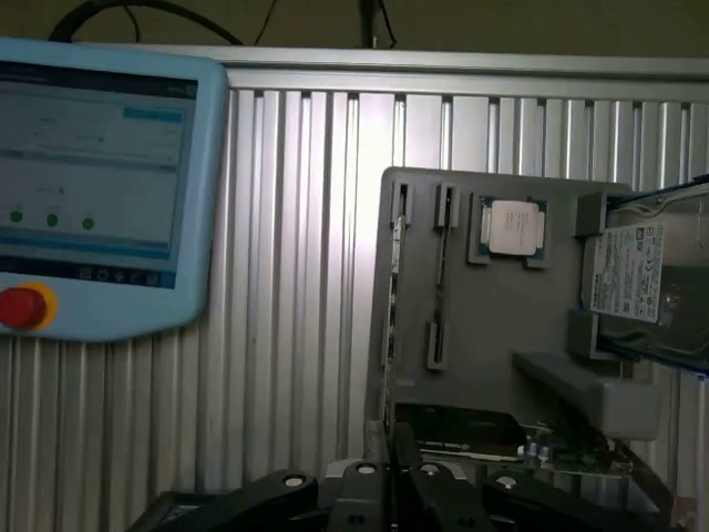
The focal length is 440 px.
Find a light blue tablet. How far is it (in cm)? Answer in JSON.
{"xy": [112, 132], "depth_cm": 34.0}
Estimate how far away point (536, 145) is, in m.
0.367
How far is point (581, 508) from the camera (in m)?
0.091
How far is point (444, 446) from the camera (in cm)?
28.5
